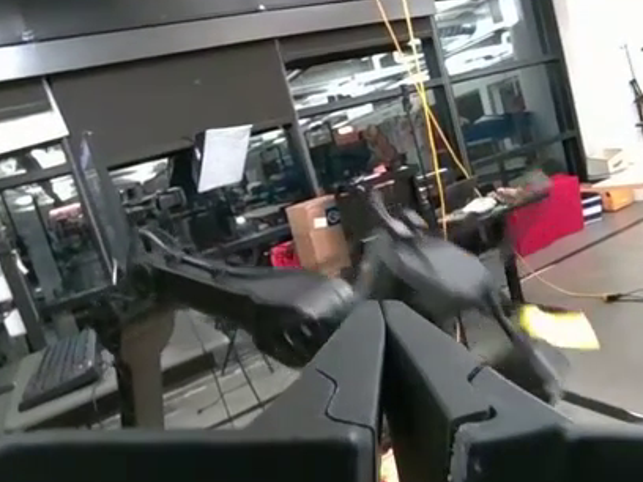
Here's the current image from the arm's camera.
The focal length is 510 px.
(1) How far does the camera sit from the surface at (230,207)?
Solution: The depth is 3.67 m.
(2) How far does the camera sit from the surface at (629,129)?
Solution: The depth is 4.81 m.
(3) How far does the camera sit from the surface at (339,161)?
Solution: The depth is 3.93 m.
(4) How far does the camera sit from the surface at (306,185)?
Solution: The depth is 3.86 m.
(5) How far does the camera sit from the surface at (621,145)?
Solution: The depth is 4.90 m.
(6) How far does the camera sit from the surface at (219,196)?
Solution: The depth is 3.64 m.
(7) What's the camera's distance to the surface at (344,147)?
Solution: It's roughly 3.93 m from the lens.
